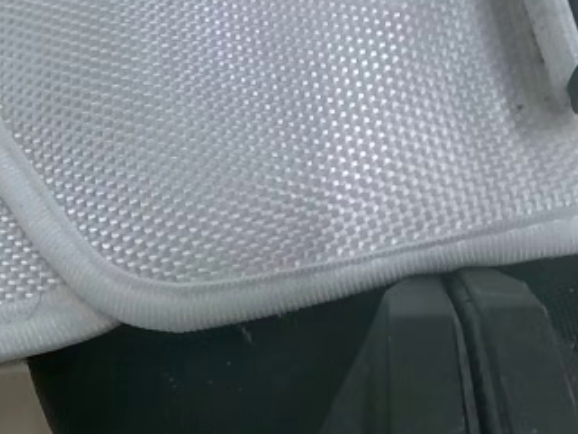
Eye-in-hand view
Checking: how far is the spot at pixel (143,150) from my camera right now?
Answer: 0.111 meters.
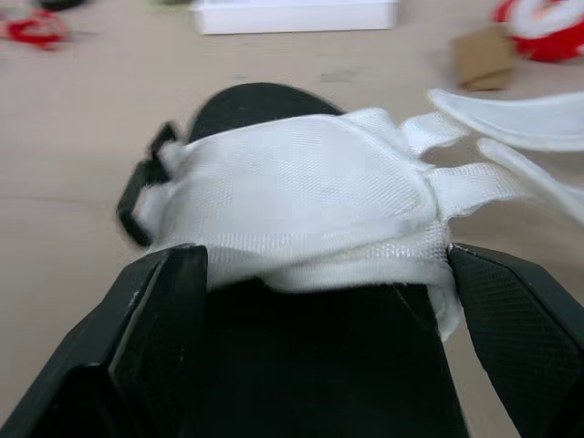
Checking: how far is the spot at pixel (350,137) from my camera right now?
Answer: 0.124 meters.
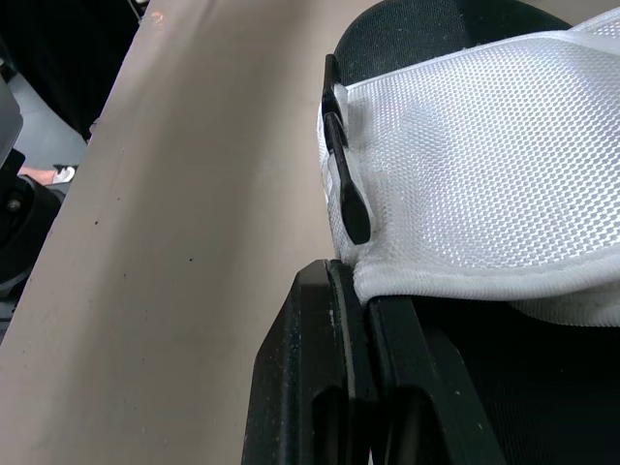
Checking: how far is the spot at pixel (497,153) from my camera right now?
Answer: 0.089 meters.
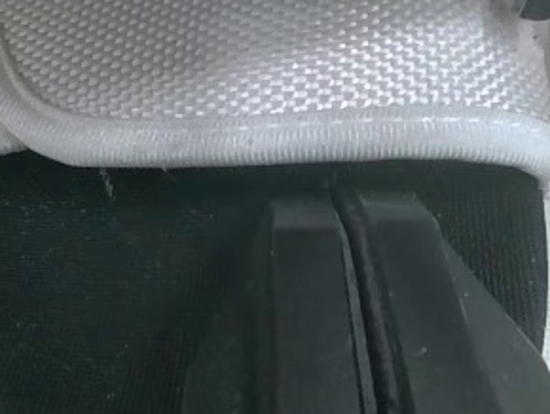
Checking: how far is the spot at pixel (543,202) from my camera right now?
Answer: 0.107 meters.
